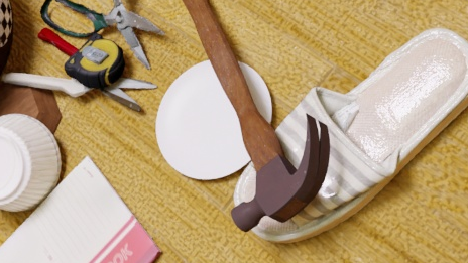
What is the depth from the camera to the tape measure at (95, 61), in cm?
106.6
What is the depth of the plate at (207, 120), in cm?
98.8
